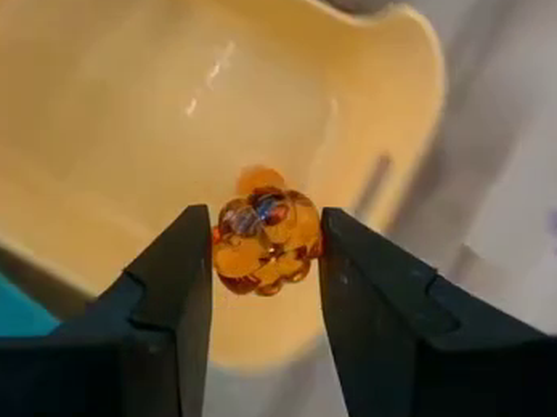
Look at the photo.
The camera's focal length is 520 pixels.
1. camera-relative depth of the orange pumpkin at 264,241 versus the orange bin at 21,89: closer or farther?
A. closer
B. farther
A.
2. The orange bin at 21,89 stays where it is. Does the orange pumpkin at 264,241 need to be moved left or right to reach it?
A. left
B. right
A.
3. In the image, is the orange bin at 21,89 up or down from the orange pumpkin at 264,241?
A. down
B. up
B.
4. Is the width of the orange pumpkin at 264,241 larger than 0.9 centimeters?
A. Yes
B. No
A.
